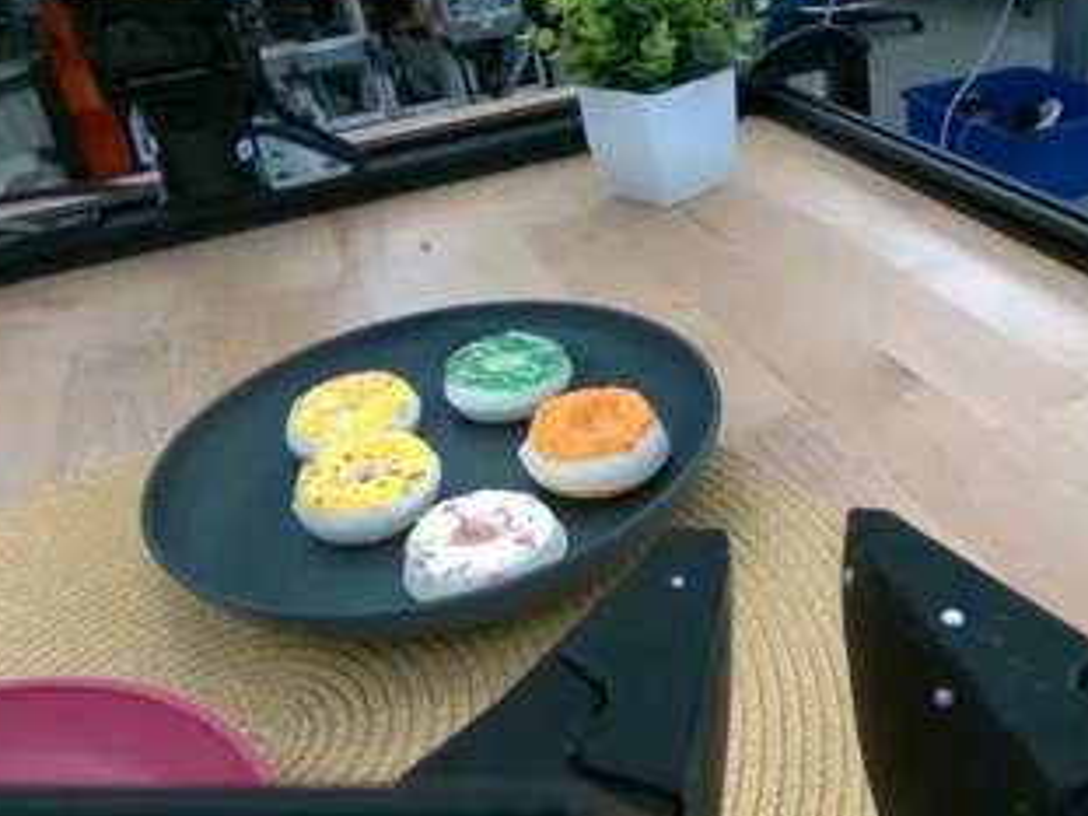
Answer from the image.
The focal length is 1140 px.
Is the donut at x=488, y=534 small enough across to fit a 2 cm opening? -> nope
